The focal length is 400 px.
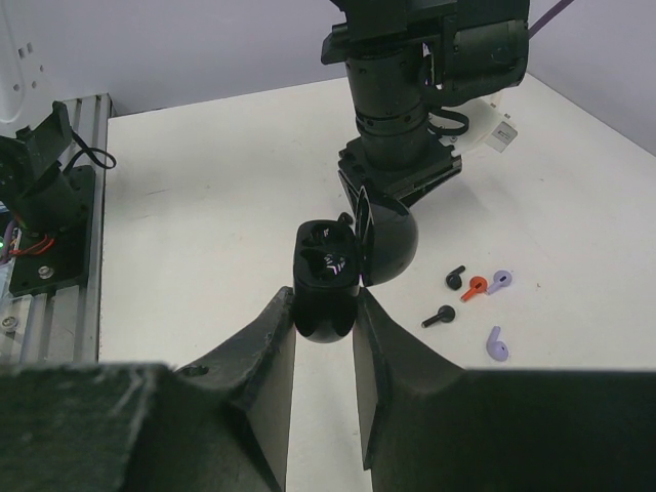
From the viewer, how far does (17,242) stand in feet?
1.39

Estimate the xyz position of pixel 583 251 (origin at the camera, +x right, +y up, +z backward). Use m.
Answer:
(0.269, -0.003, -0.419)

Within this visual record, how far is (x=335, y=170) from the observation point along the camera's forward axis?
0.51 m

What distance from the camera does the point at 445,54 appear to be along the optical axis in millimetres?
259

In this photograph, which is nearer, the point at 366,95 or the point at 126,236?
the point at 366,95

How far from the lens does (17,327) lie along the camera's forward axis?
0.37 meters

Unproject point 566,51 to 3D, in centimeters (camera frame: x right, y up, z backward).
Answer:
(38.6, 32.1, -64.3)

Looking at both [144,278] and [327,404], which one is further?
[144,278]

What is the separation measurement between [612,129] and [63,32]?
2.687 feet

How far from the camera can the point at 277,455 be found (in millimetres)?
90

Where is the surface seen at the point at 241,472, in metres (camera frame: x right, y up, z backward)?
(-0.014, -0.037, -0.065)

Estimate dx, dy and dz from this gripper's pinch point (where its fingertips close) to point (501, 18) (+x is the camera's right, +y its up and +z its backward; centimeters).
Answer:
(11.0, 16.3, -10.0)

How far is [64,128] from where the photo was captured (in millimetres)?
397

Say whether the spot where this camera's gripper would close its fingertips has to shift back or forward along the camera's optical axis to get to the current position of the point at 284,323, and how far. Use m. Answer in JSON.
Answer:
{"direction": "back", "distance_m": 0.040}

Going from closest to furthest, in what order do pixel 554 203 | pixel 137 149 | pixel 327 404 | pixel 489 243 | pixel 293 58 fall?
pixel 327 404 → pixel 489 243 → pixel 554 203 → pixel 137 149 → pixel 293 58

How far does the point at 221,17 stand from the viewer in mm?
638

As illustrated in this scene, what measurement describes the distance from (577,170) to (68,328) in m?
0.61

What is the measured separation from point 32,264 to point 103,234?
0.239 ft

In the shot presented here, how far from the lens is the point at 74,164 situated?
1.634ft

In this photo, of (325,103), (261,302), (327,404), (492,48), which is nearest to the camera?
(492,48)

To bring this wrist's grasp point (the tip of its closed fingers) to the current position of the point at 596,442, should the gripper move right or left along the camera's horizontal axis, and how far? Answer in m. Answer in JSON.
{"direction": "right", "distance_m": 0.022}

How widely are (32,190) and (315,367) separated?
32.7cm

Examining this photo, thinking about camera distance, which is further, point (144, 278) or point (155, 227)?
point (155, 227)

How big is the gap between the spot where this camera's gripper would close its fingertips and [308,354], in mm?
209

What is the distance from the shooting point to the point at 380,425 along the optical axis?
75 mm

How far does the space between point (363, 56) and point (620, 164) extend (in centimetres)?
43.9

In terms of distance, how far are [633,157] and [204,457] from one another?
657mm
